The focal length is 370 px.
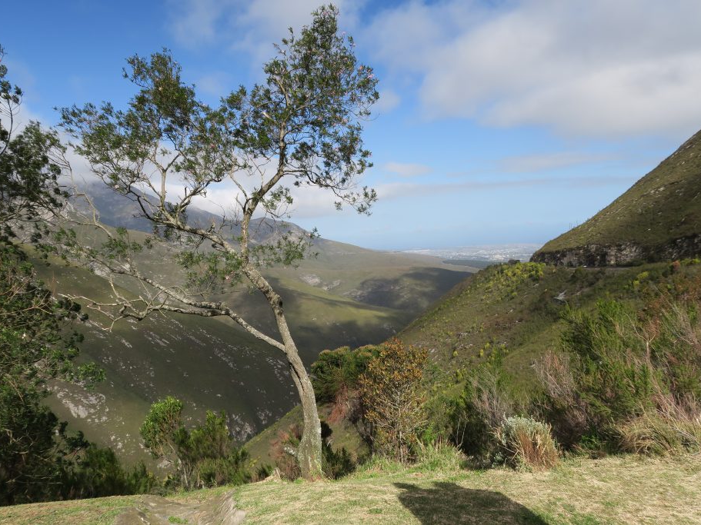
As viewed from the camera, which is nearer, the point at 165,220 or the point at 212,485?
the point at 165,220

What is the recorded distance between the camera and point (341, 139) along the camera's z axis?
16.5 metres

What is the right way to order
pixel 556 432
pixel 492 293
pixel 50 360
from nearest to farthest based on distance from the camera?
pixel 556 432 → pixel 50 360 → pixel 492 293

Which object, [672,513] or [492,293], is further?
[492,293]

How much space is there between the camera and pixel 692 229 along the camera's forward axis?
167ft

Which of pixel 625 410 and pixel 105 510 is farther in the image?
pixel 625 410

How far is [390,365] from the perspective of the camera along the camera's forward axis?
17.0 metres

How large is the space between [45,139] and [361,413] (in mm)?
22031

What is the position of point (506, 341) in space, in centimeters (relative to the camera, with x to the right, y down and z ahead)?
(2021, 1026, 4767)

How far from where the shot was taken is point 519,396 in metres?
14.2

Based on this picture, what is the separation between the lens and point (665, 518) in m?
5.38

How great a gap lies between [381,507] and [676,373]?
8.77m

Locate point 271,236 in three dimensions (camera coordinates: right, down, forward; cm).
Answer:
(-374, -123, 1719)

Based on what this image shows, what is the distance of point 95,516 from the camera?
7552 millimetres

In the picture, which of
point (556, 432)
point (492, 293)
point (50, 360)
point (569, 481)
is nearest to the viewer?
point (569, 481)

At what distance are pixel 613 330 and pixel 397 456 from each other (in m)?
8.65

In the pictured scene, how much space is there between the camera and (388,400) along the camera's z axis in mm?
16110

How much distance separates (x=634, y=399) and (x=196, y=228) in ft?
52.7

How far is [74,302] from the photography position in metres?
14.7

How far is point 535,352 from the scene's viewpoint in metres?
34.8

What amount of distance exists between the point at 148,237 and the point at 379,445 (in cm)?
1388

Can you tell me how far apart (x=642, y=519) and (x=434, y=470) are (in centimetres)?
531

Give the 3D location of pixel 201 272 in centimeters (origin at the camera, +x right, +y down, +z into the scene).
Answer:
(-658, 44, 1615)
